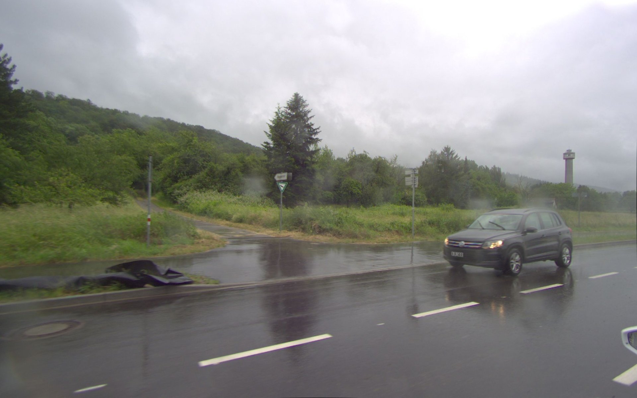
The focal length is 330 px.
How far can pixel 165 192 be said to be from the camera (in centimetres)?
4398

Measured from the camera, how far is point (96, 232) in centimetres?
974

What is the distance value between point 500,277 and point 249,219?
15916 millimetres

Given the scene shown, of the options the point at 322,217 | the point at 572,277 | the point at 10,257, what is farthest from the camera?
the point at 322,217

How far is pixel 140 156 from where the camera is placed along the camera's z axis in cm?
6443

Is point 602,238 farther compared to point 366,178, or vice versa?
point 366,178

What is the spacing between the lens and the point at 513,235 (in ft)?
27.5

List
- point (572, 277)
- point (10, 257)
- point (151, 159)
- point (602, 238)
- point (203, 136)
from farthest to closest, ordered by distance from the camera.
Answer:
point (151, 159), point (203, 136), point (602, 238), point (572, 277), point (10, 257)

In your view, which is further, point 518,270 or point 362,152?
point 362,152

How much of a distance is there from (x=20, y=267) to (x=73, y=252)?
108 centimetres

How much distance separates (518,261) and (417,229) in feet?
31.9

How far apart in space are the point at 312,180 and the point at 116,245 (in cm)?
4016

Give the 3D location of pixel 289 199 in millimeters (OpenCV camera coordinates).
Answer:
(-4736, -295, 48466)

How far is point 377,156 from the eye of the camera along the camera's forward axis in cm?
6856

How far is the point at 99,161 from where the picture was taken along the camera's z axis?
25.4 m

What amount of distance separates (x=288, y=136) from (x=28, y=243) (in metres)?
39.3

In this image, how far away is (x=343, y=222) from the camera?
57.4 ft

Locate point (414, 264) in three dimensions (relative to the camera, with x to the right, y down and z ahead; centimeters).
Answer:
(281, 183, 982)

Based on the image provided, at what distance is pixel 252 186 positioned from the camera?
175 ft

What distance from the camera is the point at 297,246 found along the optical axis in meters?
17.2

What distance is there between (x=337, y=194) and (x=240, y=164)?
2088 centimetres

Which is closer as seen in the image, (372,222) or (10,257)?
(10,257)

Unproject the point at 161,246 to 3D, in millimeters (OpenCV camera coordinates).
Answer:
(-4918, 1332, 10052)
